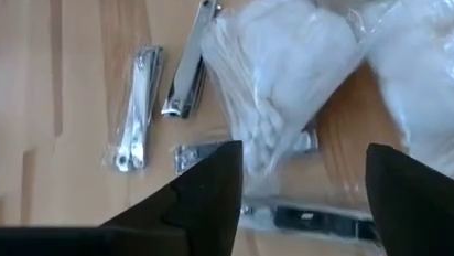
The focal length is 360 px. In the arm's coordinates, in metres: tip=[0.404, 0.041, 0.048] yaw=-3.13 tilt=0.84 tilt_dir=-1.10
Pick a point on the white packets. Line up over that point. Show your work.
White packets: pixel (298, 75)
Going straight down, the gripper lands at: (354, 178)
Offset right in the picture ≈ -0.010 m
Offset up in the picture ≈ 0.036 m
Picture right, in the arm's axes = (cos(yaw), sin(yaw)) = (cos(-3.13), sin(-3.13)) = (-1.000, -0.012)
Picture up, in the arm's axes = (-sin(yaw), cos(yaw)) = (0.012, -1.000)
Move = offset right × picture right + offset up × picture up = -0.010 × (-1.000, -0.012) + 0.036 × (0.012, -1.000) = (0.010, -0.036) m
Goal = tip + move = (0.404, 0.041) + (0.010, -0.036) = (0.414, 0.005) m
Length of the move = √(0.010² + (-0.036)²) = 0.037 m
Lined up to begin with (within 0.02 m)? 0.037 ≥ 0.02, so no
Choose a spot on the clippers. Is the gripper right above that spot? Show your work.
Clippers: pixel (187, 72)
Going straight down, the gripper lands at: (354, 178)
Offset right in the picture ≈ -0.090 m
Offset up in the picture ≈ 0.066 m
Picture right, in the arm's axes = (cos(yaw), sin(yaw)) = (cos(-3.13), sin(-3.13)) = (-1.000, -0.012)
Picture up, in the arm's axes = (-sin(yaw), cos(yaw)) = (0.012, -1.000)
Move = offset right × picture right + offset up × picture up = -0.090 × (-1.000, -0.012) + 0.066 × (0.012, -1.000) = (0.091, -0.065) m
Goal = tip + move = (0.404, 0.041) + (0.091, -0.065) = (0.495, -0.024) m
Length of the move = √(0.091² + (-0.065)²) = 0.112 m
Lined up (within 0.02 m)? 0.112 ≥ 0.02, so no
